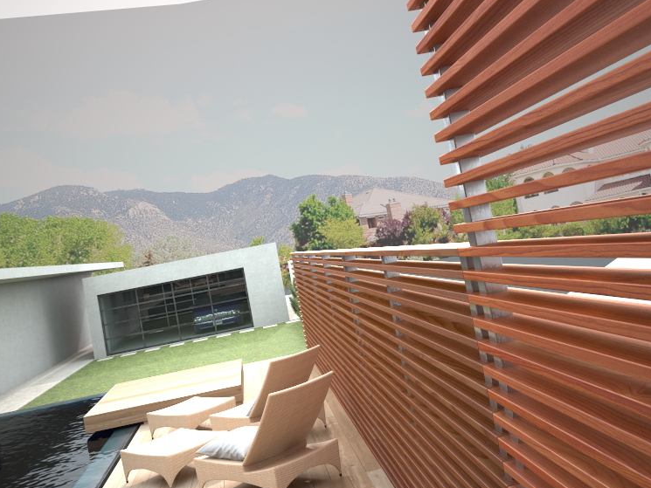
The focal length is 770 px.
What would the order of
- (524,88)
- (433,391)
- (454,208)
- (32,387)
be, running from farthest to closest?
1. (32,387)
2. (433,391)
3. (454,208)
4. (524,88)

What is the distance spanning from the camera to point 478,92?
2.40 m

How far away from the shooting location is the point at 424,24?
278 cm

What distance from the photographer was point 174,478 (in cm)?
691

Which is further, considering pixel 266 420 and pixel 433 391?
pixel 266 420

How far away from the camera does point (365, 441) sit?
23.6 feet

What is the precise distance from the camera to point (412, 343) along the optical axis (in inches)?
168

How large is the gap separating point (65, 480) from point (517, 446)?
6.35 m

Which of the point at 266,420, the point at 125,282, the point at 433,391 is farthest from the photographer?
the point at 125,282

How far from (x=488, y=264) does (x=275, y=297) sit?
24855 mm

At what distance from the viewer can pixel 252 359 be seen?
62.3 ft

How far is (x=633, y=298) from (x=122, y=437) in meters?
8.68

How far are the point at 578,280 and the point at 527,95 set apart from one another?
512mm

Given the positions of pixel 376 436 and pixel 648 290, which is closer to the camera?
pixel 648 290

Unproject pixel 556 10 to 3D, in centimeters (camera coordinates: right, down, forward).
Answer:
(57, -58, 187)

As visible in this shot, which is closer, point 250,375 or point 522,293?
point 522,293

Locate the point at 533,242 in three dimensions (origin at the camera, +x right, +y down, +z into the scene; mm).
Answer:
(610, -8, 2301)

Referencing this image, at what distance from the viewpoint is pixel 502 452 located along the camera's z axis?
9.76ft

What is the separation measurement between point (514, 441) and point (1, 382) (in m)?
21.2

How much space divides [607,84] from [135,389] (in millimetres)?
10677

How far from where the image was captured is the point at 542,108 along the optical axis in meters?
1.87

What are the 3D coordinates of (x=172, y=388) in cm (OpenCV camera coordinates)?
(-212, 198, 1091)

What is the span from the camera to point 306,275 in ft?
37.6
